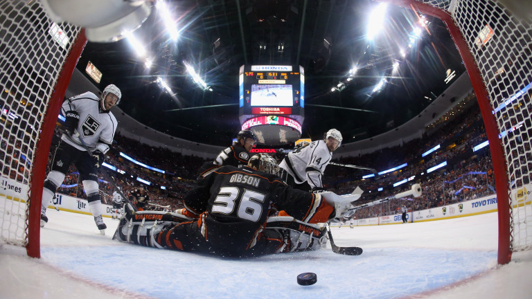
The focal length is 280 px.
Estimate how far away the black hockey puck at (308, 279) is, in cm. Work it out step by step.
Opposite edges: (296, 279), (317, 278)
True span ≈ 9.4 cm
Span in the image = sqrt((317 - 296)^2 + (279 - 278)^2) = 21 px
Depth = focal length * true span / span in the image = 280 * 9.4 / 21 = 125.3 cm
